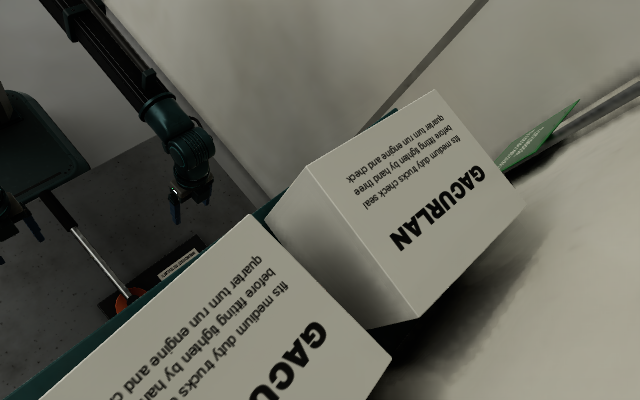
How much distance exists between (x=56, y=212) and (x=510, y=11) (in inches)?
45.74

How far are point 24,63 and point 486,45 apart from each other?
7.146 ft

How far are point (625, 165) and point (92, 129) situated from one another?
7.279ft

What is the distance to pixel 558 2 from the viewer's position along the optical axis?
36.05 inches

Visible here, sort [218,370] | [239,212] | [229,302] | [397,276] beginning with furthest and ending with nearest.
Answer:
[239,212] → [397,276] → [229,302] → [218,370]

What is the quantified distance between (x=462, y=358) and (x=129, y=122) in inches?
86.04

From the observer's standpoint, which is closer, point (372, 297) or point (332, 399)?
point (332, 399)

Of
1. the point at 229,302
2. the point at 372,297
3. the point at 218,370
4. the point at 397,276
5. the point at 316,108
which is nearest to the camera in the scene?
the point at 218,370

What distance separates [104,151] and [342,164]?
201.0 centimetres

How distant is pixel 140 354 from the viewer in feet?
1.00

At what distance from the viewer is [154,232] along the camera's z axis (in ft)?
3.87

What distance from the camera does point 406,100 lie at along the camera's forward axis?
1339mm

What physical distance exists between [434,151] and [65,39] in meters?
2.43

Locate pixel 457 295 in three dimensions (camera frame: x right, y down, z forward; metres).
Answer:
(0.187, 0.130, 0.582)

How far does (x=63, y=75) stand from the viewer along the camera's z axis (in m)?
2.18

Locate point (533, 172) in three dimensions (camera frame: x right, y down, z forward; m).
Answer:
(0.420, -0.054, 0.842)

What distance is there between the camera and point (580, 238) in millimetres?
463

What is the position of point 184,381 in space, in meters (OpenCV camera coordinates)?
(-0.098, 0.131, 0.309)

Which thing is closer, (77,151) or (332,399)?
(332,399)

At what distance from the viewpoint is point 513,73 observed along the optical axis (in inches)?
41.92

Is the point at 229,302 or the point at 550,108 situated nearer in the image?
the point at 229,302

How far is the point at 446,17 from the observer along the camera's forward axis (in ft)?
3.62

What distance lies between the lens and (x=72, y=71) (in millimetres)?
2202
